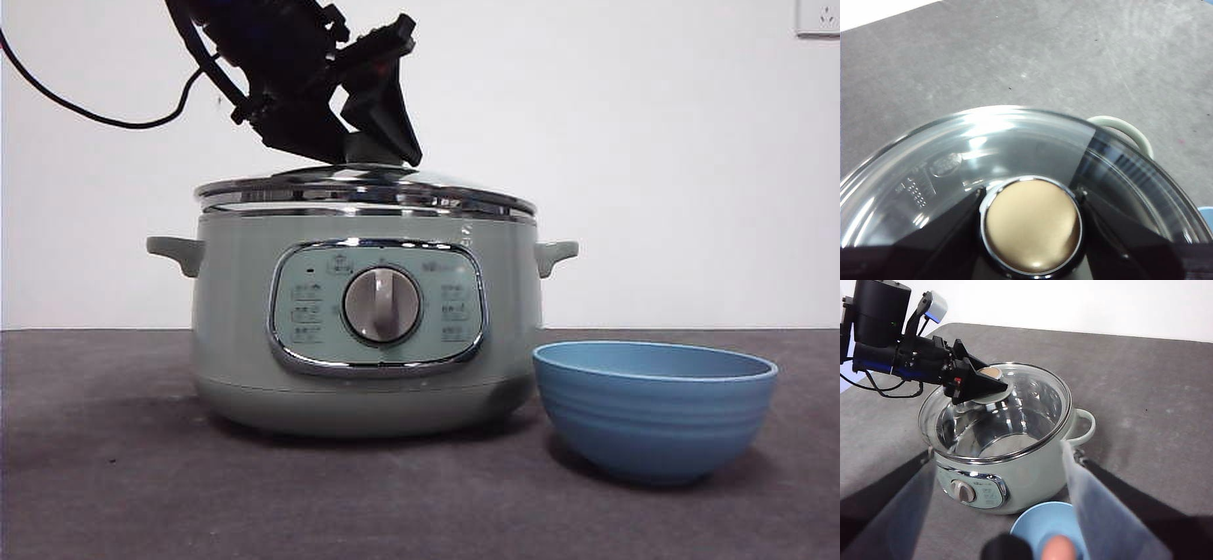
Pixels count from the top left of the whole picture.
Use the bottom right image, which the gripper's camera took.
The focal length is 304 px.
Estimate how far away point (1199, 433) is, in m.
0.511
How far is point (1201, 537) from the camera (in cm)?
5.7
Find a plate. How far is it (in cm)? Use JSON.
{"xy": [1034, 525], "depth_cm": 41.1}
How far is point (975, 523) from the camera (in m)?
0.471
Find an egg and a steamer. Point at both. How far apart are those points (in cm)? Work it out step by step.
Egg: pixel (1059, 548), depth: about 37.9 cm
Steamer: pixel (1010, 472), depth: about 39.0 cm
Gap across the image: about 10.8 cm
Depth gap = 39.0 - 37.9 = 1.1 cm
Distance = sqrt(gap across the image^2 + depth gap^2) = sqrt(10.8^2 + 1.1^2) = 10.9 cm
